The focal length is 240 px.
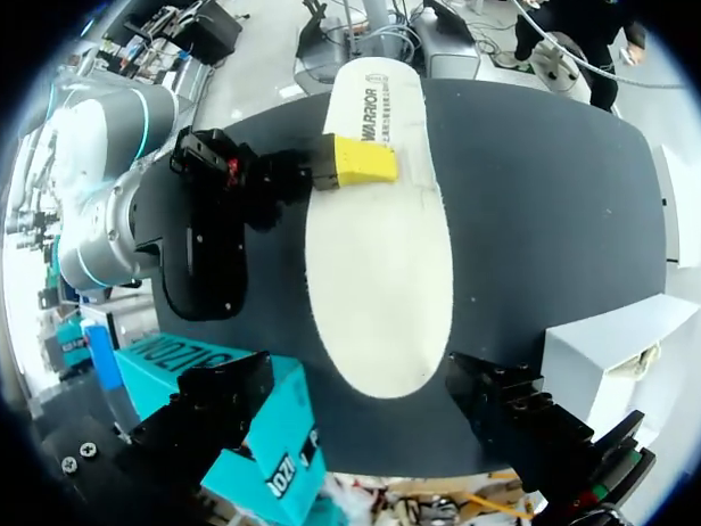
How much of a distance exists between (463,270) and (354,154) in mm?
223

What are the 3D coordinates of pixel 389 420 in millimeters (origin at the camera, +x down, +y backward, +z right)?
(245, -314, 60)

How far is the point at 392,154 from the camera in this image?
0.131 metres

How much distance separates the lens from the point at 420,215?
13.0 cm

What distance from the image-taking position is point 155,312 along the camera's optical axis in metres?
0.443

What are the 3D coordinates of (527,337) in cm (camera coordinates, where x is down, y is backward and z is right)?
(10.2, -25.8, 24.8)

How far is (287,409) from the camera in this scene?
275 mm

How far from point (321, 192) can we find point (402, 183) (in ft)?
0.154

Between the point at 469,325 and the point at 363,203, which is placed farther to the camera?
the point at 469,325

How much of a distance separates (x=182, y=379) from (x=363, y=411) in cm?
33.2

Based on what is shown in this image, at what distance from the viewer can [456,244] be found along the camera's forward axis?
27.9 centimetres

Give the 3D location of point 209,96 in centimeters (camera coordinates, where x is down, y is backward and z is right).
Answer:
(-129.4, -127.8, -108.9)

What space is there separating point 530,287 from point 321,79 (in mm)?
1091

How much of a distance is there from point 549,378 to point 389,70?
410 millimetres

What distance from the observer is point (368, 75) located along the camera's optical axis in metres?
0.142

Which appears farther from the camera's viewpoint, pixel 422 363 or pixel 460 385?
pixel 422 363

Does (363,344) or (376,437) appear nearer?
(363,344)

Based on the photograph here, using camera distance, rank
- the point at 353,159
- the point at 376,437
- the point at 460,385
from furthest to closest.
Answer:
the point at 376,437, the point at 353,159, the point at 460,385

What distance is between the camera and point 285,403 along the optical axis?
0.272 m

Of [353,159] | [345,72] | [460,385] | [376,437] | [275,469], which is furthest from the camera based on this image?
[376,437]

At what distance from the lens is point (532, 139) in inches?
9.36

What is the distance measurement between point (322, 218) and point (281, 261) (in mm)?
222

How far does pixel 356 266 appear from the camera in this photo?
0.428ft
